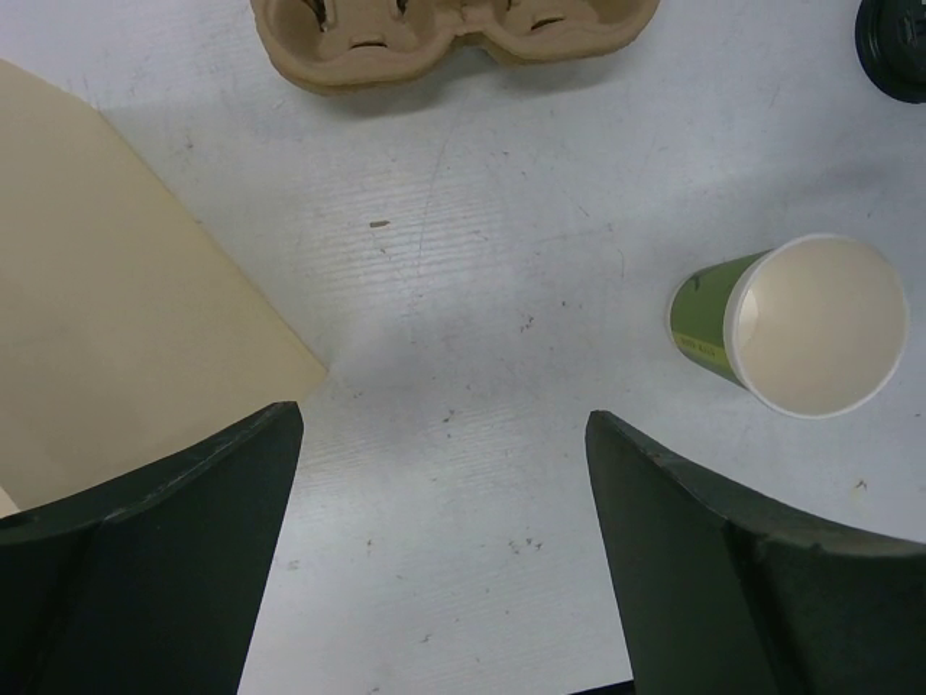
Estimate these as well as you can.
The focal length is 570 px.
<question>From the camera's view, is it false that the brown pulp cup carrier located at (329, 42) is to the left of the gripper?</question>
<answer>No</answer>
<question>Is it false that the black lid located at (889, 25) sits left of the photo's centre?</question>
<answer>Yes</answer>
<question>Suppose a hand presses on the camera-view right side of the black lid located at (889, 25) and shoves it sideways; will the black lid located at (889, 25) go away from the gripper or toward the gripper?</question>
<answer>Toward the gripper</answer>
